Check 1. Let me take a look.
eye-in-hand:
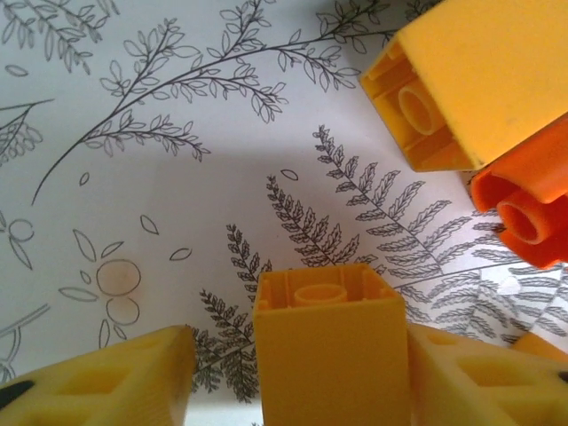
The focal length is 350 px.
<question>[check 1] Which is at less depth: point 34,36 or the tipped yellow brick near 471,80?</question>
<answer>tipped yellow brick near 471,80</answer>
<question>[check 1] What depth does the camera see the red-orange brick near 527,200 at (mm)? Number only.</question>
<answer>80</answer>
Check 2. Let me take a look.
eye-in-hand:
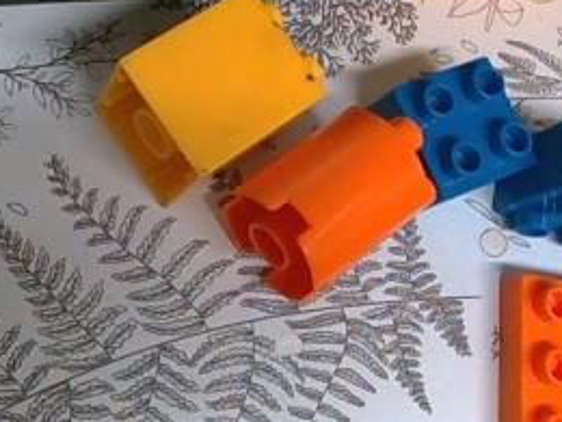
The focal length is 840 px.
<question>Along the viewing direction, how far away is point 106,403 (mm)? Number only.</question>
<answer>193</answer>
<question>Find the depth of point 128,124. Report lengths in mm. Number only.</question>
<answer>203</answer>
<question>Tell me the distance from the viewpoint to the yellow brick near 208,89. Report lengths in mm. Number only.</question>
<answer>186</answer>
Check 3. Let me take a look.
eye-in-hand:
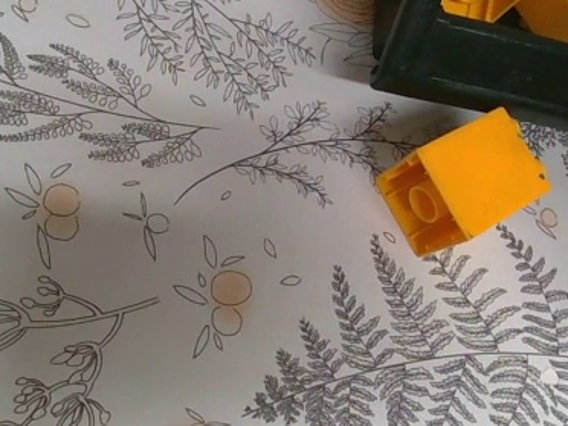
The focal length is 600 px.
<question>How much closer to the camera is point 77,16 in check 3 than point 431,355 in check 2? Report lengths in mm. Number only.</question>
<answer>35</answer>
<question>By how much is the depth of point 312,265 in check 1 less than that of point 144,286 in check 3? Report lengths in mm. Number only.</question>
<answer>78</answer>
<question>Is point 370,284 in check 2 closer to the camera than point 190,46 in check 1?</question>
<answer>no</answer>
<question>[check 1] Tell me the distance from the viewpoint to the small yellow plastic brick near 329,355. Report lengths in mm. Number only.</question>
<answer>71</answer>
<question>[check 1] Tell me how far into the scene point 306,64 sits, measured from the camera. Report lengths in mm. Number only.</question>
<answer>96</answer>
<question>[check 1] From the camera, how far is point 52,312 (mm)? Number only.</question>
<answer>101</answer>
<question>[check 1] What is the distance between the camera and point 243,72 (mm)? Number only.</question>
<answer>96</answer>
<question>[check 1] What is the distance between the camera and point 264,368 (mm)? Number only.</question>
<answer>71</answer>
